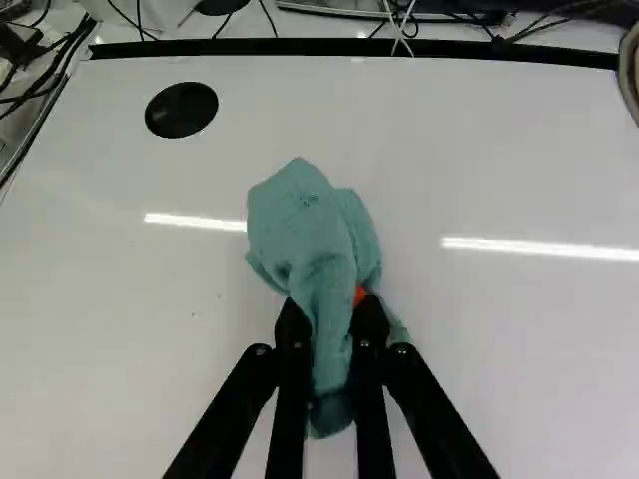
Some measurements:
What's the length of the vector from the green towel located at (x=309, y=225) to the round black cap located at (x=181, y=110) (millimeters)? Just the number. 260
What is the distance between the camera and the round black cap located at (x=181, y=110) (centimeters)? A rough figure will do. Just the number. 28
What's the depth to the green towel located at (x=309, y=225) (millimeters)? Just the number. 134
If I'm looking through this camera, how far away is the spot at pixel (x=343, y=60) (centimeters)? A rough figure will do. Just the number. 29
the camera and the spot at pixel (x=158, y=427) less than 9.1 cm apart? no
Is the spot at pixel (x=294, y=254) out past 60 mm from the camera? yes
